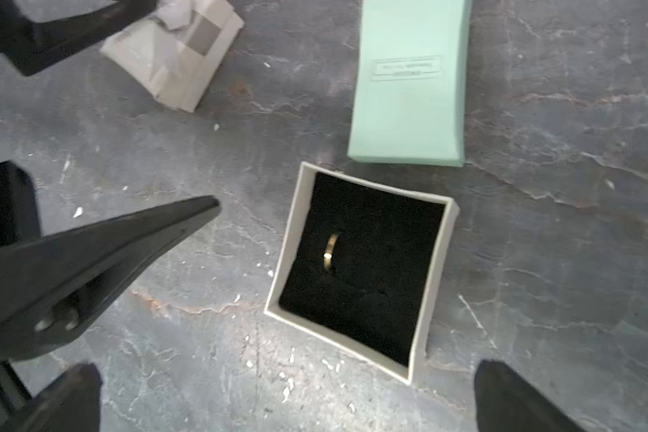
Question: If this image were split down the middle into two tiles, which tile would lack the bow-topped lid, left or right?
Answer: Right.

Question: To keep a napkin apart from the lift-off lid box near 434,272, which side of the photo, right or left, should it be placed on?
Answer: Left.

Question: After spinning the image half a turn, is the lift-off lid box near 434,272 on the right-hand side?
Answer: No.

